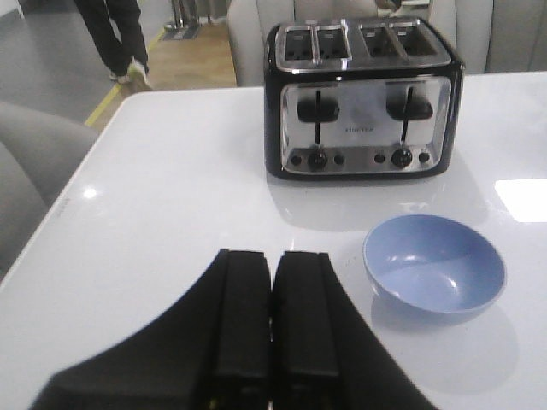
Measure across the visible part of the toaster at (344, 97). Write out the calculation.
Actual span ~ 24.5 cm
Opposite edges: (265, 99), (460, 96)
Apparent span = sqrt((460 - 265)**2 + (99 - 96)**2) = 195 px
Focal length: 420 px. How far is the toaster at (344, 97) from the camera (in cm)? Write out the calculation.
Depth = focal length * actual span / apparent span = 420 * 24.5 / 195 = 52.8 cm
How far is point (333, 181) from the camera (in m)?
0.621
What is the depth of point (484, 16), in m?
1.267
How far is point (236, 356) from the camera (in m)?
0.075
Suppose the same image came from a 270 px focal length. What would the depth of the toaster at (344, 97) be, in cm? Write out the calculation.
Depth = focal length * actual span / apparent span = 270 * 24.5 / 195 = 33.9 cm
